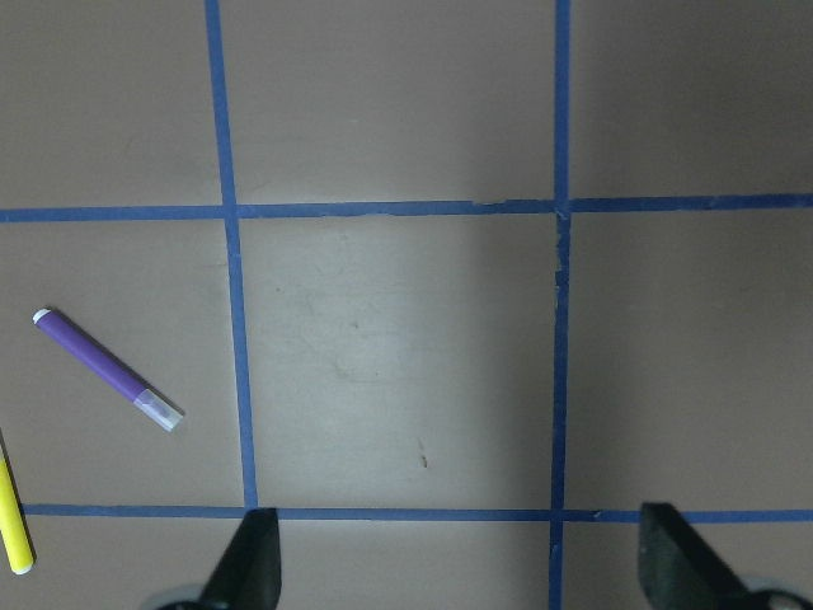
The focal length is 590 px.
left/right shift for the purple pen at (52,323): left by 28 centimeters
axial distance tip to the purple pen at (52,323): 28 centimeters
